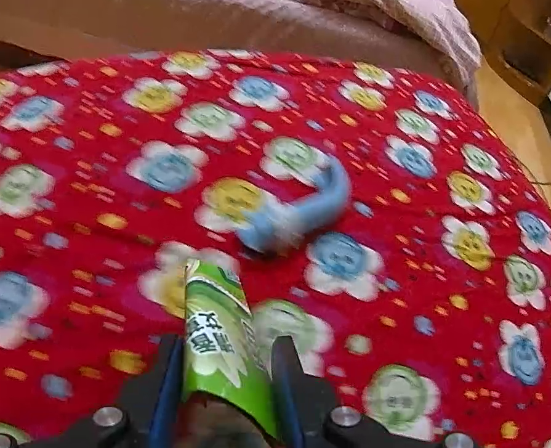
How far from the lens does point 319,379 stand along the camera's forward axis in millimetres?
93

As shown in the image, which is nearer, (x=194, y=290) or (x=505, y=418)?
(x=194, y=290)

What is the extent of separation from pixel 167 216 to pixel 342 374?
4.29 inches

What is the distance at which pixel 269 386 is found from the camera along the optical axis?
0.10 meters

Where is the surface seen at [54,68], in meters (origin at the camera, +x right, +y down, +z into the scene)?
(-0.175, -0.131, 0.251)

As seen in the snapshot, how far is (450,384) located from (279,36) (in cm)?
79.2

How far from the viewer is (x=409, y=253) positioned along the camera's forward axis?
194 mm

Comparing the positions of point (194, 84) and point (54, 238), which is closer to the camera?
point (54, 238)

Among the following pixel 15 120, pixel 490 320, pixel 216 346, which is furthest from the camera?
pixel 15 120

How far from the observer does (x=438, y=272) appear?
0.621ft

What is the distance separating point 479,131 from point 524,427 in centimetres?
25.2

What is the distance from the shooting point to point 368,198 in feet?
0.70

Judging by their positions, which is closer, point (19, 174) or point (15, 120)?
point (19, 174)

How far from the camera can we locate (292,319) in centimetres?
15.7

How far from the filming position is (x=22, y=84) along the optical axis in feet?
0.77

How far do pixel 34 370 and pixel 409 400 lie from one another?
0.16 meters

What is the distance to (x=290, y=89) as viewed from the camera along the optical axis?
275 millimetres

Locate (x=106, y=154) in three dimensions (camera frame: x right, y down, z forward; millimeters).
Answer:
(-95, -41, 199)

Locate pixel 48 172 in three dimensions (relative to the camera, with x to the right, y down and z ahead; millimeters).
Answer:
(-126, -31, 184)

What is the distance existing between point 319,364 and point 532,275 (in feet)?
0.53

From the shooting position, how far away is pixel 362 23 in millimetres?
727

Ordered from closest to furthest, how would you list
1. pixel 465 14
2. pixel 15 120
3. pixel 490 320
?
pixel 490 320
pixel 15 120
pixel 465 14

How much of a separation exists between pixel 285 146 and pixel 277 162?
0.053 feet
